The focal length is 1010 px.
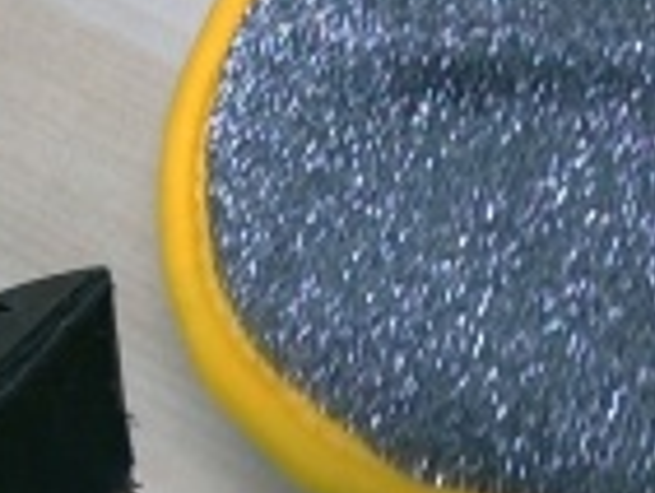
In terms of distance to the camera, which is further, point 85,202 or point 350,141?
point 85,202

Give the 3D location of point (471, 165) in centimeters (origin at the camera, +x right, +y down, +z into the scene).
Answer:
(1.9, -1.1, 13.3)

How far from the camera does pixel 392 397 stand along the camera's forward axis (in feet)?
0.42

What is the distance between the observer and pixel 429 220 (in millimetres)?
133

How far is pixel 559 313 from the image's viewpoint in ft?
0.41

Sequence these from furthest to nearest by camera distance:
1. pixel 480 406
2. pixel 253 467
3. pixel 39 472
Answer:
pixel 253 467, pixel 480 406, pixel 39 472

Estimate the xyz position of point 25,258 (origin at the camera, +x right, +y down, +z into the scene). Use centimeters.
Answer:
(-4.9, 0.2, 17.4)

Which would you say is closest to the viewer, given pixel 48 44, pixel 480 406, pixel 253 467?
pixel 480 406

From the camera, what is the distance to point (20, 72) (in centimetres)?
18.3

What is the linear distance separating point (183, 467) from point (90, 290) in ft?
0.24

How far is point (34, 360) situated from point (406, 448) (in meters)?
0.06

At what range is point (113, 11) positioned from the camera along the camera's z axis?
0.600 ft

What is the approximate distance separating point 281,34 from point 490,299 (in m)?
0.05

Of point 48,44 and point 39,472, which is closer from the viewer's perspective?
point 39,472

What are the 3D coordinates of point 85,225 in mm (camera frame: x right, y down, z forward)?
(-39, -3, 173)

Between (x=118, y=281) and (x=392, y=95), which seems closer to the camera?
(x=392, y=95)

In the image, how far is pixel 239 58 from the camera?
0.15 m

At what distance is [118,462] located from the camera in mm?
94

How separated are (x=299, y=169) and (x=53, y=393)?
0.06 m

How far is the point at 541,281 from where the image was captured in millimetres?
128

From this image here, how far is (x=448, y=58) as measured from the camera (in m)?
0.14

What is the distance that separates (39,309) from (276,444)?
55mm

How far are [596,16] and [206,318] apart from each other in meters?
0.07
